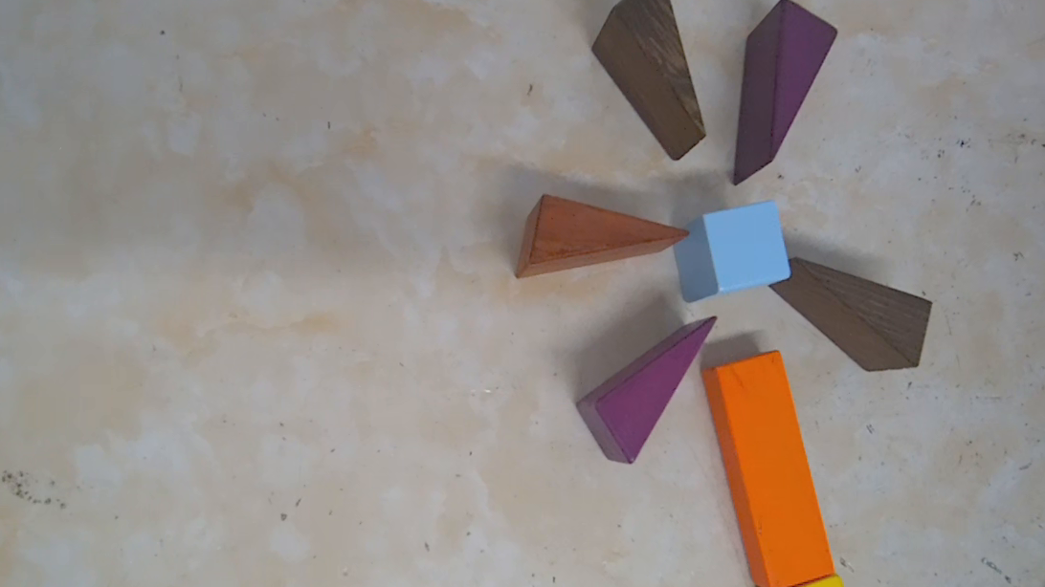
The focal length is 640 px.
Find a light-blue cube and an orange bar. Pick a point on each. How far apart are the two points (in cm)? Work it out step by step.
Light-blue cube: pixel (733, 253), depth ~ 24.6 cm
Orange bar: pixel (752, 397), depth ~ 26.1 cm
Gap in the image plane ~ 5.4 cm
Depth gap = 26.1 - 24.6 = 1.5 cm
Distance = sqrt(gap in the image plane**2 + depth gap**2) = sqrt(5.4**2 + 1.5**2) = 5.6 cm
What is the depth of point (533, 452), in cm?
26.6
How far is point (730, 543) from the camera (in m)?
0.271
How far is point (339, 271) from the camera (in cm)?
26.3
